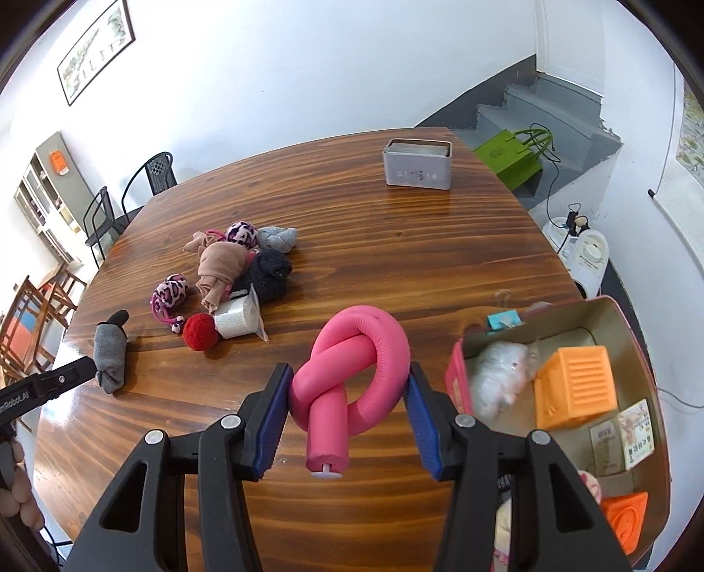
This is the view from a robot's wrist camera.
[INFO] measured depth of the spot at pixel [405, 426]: 196 millimeters.
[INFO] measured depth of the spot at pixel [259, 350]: 266 millimeters.
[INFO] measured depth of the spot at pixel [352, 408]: 108 millimeters.
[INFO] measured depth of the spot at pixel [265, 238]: 328 millimeters.
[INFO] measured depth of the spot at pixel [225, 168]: 661 millimeters.
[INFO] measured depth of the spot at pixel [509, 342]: 188 millimeters.
